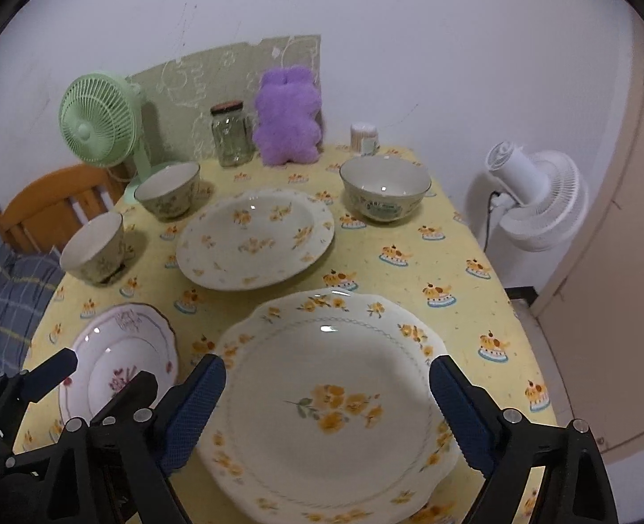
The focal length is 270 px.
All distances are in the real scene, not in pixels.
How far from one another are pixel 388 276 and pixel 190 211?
1.151 ft

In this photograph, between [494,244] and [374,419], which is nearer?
[374,419]

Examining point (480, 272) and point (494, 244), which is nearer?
point (480, 272)

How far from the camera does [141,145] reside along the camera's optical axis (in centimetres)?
46.3

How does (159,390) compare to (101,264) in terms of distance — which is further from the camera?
(101,264)

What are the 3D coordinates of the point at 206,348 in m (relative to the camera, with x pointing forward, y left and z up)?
(0.253, 0.119, -0.086)

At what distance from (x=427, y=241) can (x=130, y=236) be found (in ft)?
1.610

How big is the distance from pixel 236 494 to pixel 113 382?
0.620 feet

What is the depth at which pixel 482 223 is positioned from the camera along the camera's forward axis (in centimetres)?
79.7

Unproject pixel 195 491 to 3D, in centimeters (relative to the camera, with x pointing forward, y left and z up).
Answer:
(14.8, 10.7, -18.7)

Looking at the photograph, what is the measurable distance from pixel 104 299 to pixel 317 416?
0.340 metres

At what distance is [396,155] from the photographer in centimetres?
57.8

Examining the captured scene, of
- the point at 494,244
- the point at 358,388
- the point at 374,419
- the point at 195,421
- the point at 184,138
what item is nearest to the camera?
the point at 195,421

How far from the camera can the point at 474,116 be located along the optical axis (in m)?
0.559

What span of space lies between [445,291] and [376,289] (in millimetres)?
83

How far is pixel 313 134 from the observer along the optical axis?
50.3 cm

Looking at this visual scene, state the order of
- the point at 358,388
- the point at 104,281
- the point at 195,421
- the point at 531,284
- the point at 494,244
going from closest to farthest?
the point at 195,421, the point at 358,388, the point at 104,281, the point at 494,244, the point at 531,284

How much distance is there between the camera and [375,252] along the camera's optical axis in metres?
0.345

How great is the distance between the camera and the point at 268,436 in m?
0.185

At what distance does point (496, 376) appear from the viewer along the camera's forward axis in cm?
21.5

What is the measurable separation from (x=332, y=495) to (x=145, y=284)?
33.8 cm

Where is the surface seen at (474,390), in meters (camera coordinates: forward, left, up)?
(0.076, -0.053, -0.043)

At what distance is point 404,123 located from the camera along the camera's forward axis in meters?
0.587
